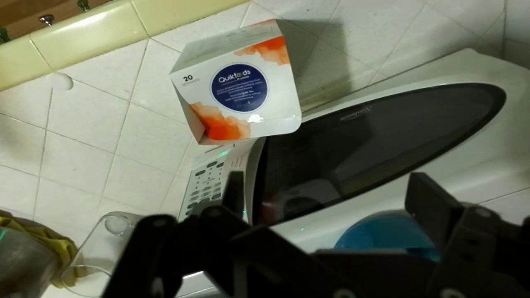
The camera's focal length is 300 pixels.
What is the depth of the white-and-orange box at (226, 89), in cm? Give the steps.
True size ≈ 13.3 cm
Edges: (179, 101), (292, 73)
Size in pixels = √((292 − 179)² + (101 − 73)²) = 116 px
Depth = focal length × true size ÷ size in pixels = 300 × 13.3 ÷ 116 = 34.4 cm
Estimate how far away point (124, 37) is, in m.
0.43
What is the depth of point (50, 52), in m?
0.43
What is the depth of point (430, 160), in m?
0.29
